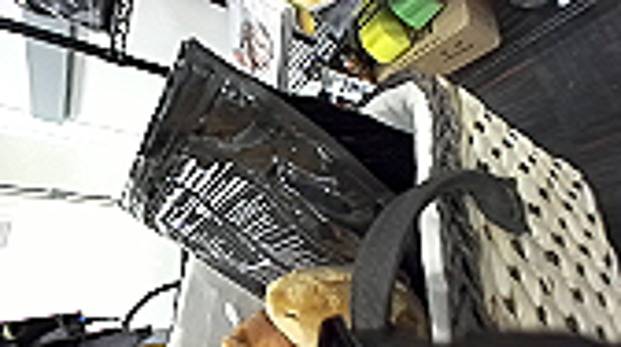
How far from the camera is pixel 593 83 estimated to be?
1.333 ft

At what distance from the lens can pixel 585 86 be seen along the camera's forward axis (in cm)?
41.4

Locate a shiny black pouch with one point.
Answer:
(249, 197)

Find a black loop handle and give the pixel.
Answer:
(382, 241)

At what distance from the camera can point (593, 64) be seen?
0.41m
